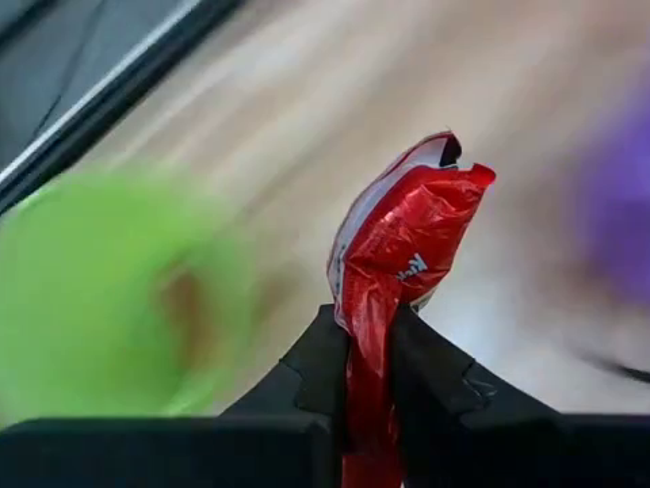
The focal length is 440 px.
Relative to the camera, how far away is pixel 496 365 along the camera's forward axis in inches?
12.43

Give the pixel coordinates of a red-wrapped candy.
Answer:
(400, 258)

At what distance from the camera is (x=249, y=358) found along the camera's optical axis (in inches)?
13.00

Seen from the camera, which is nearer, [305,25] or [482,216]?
[482,216]

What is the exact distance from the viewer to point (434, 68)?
1.157 ft

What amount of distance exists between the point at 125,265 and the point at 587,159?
35.7cm

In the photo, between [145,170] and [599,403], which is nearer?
[599,403]

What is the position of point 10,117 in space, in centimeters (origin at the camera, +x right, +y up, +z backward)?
(-27.2, 10.9, -37.5)

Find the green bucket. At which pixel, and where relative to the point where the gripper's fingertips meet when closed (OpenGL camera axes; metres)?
(91, 305), offset (-0.170, -0.022, -0.188)

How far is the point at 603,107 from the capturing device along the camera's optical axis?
337 millimetres

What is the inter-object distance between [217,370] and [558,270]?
0.264 meters

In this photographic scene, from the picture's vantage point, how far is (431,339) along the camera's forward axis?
0.085m

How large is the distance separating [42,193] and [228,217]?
0.132 meters

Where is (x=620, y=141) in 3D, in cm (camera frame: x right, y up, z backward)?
(22.5, 7.8, -33.2)

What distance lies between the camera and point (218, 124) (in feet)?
1.181

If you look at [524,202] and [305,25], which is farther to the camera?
[305,25]

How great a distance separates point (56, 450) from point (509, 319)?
32.7 centimetres

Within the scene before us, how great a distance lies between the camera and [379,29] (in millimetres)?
361

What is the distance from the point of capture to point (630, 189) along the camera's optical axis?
1.058 ft
